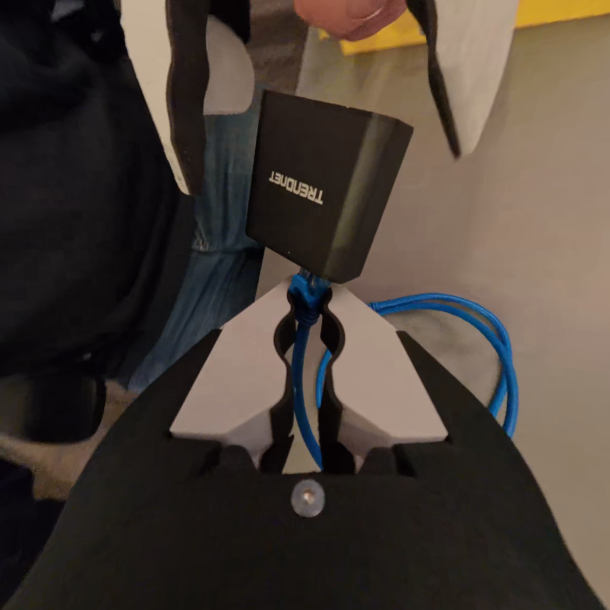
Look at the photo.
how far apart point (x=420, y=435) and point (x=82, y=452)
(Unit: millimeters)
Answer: approx. 1700 millimeters
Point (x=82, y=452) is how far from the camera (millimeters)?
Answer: approx. 1269 millimeters
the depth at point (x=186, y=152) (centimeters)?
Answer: approx. 10.5 centimeters
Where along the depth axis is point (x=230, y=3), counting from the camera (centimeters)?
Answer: approx. 11.0 centimeters
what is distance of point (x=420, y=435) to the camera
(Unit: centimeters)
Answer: approx. 6.4 centimeters
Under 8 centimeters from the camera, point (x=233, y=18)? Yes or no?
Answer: no
